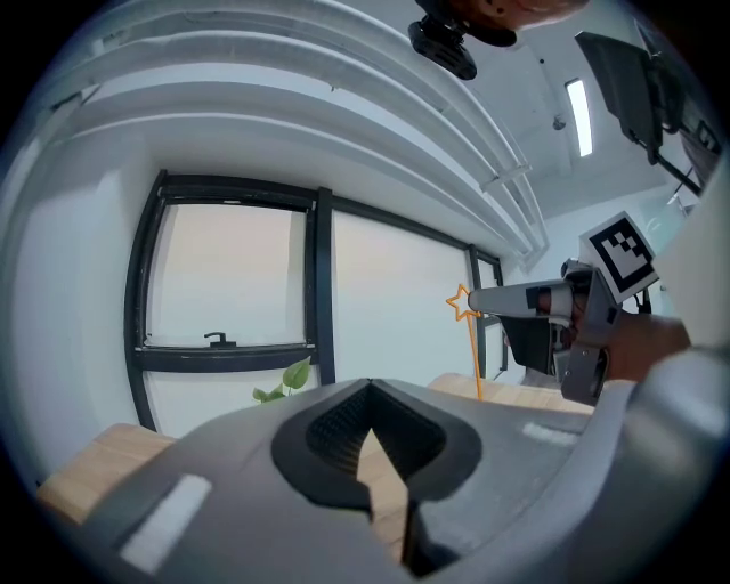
- Find the distance between pixel (346, 330) and pixel (497, 392).
1: 1.054 m 2: 0.752 m
- 2
- How far is pixel (315, 157) away from pixel (349, 180)?
1: 0.145 m 2: 0.223 m 3: 0.343 m 4: 0.094 m
- 2
- Which has the larger depth value, pixel (504, 353) or pixel (315, 157)?
1: pixel (315, 157) 2: pixel (504, 353)
- 2
- What depth does the camera see pixel (346, 330) at?
1: 3.449 m 2: 6.705 m 3: 1.774 m 4: 0.912 m
- 4
